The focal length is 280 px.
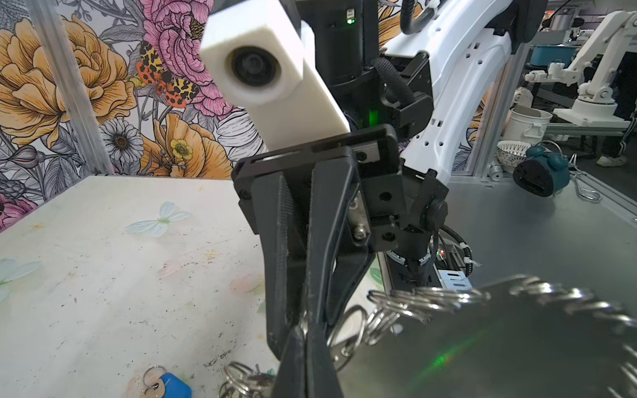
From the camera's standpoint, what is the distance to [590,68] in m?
0.989

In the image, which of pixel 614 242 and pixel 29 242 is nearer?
pixel 29 242

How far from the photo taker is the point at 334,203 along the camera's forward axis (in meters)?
0.129

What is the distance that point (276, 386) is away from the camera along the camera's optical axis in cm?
7.1

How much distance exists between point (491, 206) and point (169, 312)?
2.068ft

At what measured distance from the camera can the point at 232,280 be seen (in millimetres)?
432

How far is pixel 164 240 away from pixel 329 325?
1.576 ft

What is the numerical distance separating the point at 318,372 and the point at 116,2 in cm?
80.6

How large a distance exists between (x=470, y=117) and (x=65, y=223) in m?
0.746

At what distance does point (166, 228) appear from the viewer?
0.532 metres

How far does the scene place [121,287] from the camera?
0.414 meters

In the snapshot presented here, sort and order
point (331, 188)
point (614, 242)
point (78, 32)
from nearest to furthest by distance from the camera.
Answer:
1. point (331, 188)
2. point (614, 242)
3. point (78, 32)

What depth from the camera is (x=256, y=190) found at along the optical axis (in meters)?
0.148

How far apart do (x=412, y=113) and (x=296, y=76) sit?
17.0cm

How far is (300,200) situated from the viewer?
0.160 m

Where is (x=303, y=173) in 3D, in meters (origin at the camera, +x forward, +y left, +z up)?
(0.150, 0.008, 0.013)

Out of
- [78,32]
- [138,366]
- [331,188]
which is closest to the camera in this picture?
[331,188]

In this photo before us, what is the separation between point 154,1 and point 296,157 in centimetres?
66.4

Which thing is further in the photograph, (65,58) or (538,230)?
(65,58)

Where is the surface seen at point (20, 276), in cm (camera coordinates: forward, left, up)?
(42.4, 46.8, -11.4)

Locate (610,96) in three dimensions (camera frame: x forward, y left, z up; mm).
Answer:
(972, -986, 325)

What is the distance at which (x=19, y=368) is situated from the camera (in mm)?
317

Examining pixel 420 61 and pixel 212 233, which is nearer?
pixel 420 61
